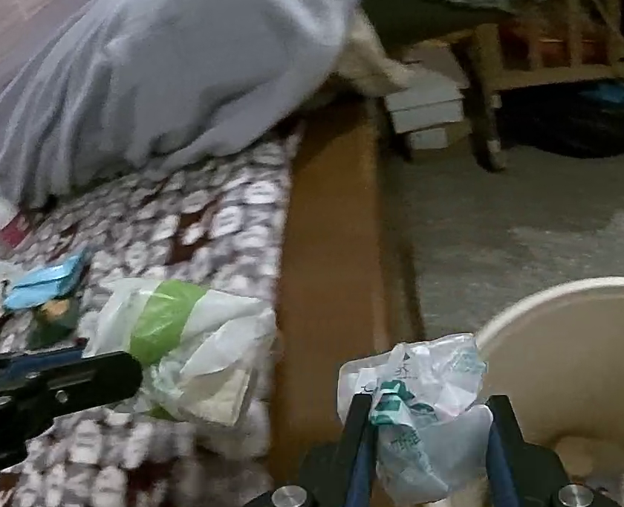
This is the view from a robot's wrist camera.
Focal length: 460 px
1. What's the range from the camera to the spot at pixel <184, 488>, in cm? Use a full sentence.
In camera coordinates, the spot at pixel <184, 488> has a depth of 19.4 centimetres.
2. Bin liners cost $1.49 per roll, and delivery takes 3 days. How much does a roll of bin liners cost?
$1.49 per roll
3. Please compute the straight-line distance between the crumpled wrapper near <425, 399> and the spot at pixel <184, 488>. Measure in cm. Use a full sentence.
The 3D distance between the crumpled wrapper near <425, 399> and the spot at pixel <184, 488> comes to 14.6 centimetres.
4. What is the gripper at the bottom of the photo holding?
A crumpled white plastic wrapper with green print
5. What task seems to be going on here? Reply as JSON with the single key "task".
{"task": "picking up used wrappers and putting them in a bin"}
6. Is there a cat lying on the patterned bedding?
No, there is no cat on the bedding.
